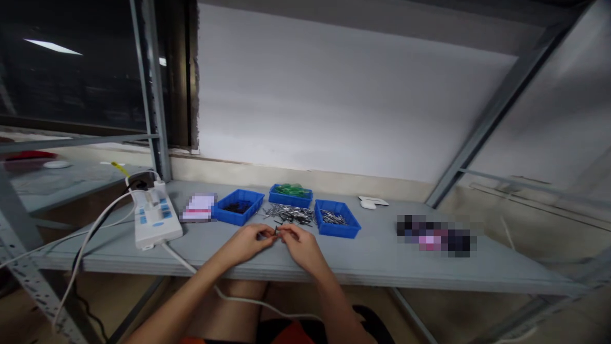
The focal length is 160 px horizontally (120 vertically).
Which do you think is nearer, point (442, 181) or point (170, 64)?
point (170, 64)

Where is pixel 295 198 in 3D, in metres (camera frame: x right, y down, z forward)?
(-0.037, 0.117, 0.538)

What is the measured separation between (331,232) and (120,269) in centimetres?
47.8

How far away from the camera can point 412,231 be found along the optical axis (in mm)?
507

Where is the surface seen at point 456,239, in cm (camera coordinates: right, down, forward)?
(36.9, 22.3, 48.0)

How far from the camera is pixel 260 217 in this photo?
44.3 cm

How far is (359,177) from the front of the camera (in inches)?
28.48

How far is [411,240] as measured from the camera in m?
0.510

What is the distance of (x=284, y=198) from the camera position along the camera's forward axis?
538mm

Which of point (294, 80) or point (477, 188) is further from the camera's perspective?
point (477, 188)

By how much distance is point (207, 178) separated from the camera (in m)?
0.606

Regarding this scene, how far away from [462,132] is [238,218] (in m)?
0.869

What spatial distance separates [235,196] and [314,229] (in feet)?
0.883

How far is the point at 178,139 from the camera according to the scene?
1.785ft

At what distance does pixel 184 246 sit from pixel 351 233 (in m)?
0.380

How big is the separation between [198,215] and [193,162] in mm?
317

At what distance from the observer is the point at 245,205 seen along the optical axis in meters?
0.486

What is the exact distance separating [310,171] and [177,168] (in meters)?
0.534

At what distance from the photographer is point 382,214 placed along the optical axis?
642 mm

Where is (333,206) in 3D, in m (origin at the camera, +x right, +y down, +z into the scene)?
(0.087, 0.149, 0.557)
